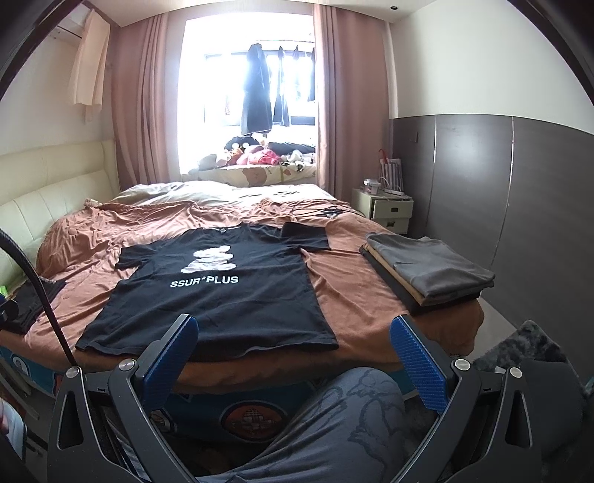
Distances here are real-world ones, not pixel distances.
[request] Say how far pixel (437,198) is from pixel (491,205). Tell me briefly.
[reply] Estimated: 0.52 metres.
[request] Is pixel (332,97) less than 2.2 metres out from the lens? Return a boolean.
[reply] True
[request] What's the range from the camera to the nightstand at (387,207)? Tell me briefly.
[reply] The camera is 1.74 metres from the nightstand at (387,207).
[request] Measure the nightstand at (387,207) to pixel (261,368), straight line. Tell me briefly.
[reply] Close to 1.68 metres.
[request] In terms of distance from the camera, does pixel (357,75) exceed pixel (261,368)? Return a boolean.
[reply] True
[request] Estimate how far from the lens pixel (437,198) is. Tell me briefly.
[reply] Depth: 1.54 metres.
[request] is pixel (173,192) behind pixel (345,352) depth-wise
Return a boolean.
[reply] True
[request] For this image, determine the depth of pixel (491,205). Tell me briefly.
[reply] The depth is 1.05 metres.
